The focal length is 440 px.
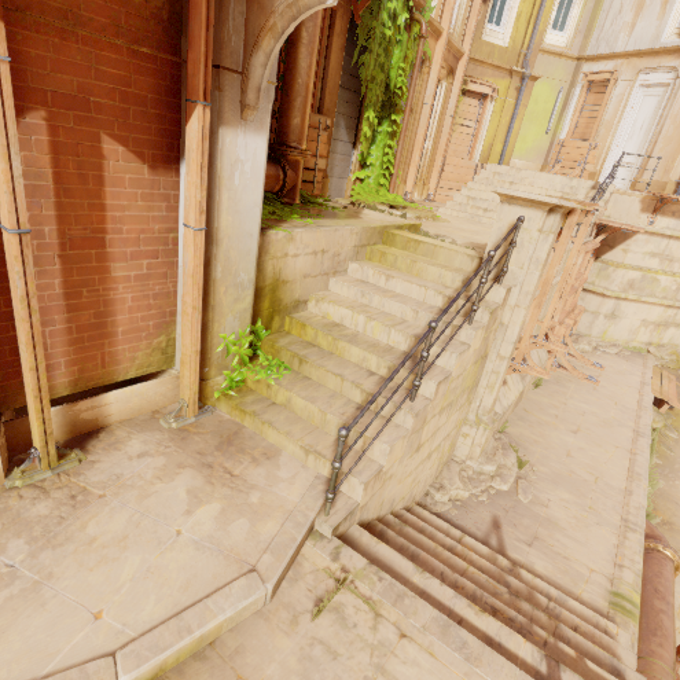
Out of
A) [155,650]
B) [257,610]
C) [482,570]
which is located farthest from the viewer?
[482,570]

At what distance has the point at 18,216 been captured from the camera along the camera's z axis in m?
3.18

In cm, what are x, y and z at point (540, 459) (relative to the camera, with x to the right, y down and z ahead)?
(387, 231, 841)

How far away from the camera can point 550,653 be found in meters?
3.91

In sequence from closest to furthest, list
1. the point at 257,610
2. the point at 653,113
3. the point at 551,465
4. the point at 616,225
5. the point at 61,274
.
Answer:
the point at 257,610 < the point at 61,274 < the point at 551,465 < the point at 616,225 < the point at 653,113

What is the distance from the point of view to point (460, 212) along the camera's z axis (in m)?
13.6

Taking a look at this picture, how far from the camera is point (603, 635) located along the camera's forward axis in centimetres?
472

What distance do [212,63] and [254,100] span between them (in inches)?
17.9

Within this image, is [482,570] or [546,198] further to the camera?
[546,198]

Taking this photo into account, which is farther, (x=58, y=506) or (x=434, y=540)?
(x=434, y=540)

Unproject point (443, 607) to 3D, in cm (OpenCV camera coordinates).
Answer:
(91, 238, 384)

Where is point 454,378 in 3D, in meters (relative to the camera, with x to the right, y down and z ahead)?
(1.49, 0.51, 5.72)

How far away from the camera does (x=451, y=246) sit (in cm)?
731

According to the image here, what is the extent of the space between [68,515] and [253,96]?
4079mm

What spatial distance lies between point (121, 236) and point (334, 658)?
407cm

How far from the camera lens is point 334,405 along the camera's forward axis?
512 cm

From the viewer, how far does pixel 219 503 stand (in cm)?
407

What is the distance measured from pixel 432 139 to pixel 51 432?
14.9 meters

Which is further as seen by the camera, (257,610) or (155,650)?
(257,610)

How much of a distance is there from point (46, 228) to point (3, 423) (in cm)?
182

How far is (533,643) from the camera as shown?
3.97m

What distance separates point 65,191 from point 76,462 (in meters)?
2.48

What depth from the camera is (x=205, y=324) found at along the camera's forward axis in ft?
16.4
